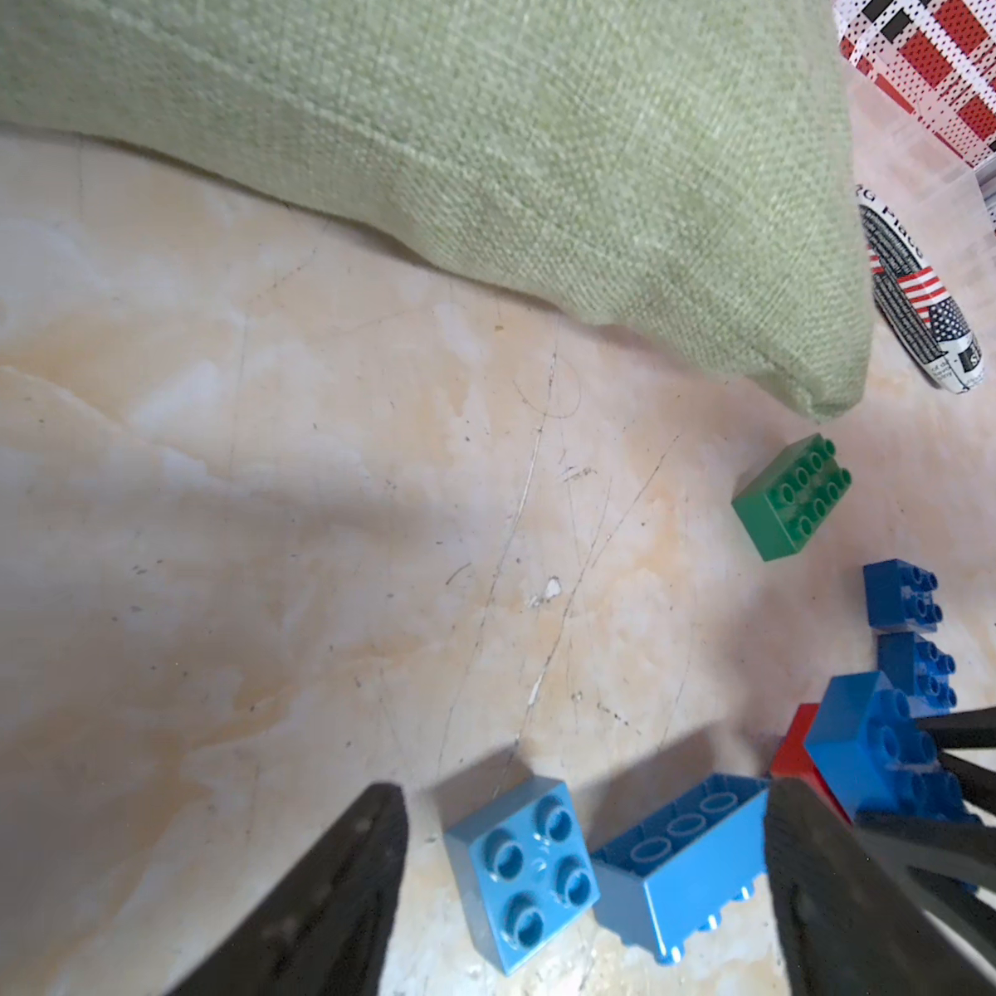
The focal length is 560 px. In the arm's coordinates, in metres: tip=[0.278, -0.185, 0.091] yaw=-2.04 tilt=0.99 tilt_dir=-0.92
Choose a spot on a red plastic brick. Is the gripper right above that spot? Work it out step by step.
Red plastic brick: pixel (797, 760)
Spot straight below the gripper: (424, 780)
Gap right in the image ≈ 0.121 m
Gap up in the image ≈ 0.003 m
Image right, in the arm's axes = (cos(yaw), sin(yaw)) = (cos(-2.04), sin(-2.04)) = (-0.452, -0.892)
Image up, in the arm's axes = (-sin(yaw), cos(yaw)) = (0.892, -0.452)
Move = gap right × image right + gap up × image up = 0.121 × (-0.452, -0.892) + 0.003 × (0.892, -0.452) = (-0.052, -0.109) m
Target = tip + move = (0.278, -0.185) + (-0.052, -0.109) = (0.226, -0.294) m
Length of the move = √((-0.052)² + (-0.109)²) = 0.121 m
Lined up (within 0.02 m)? 0.121 ≥ 0.02, so no
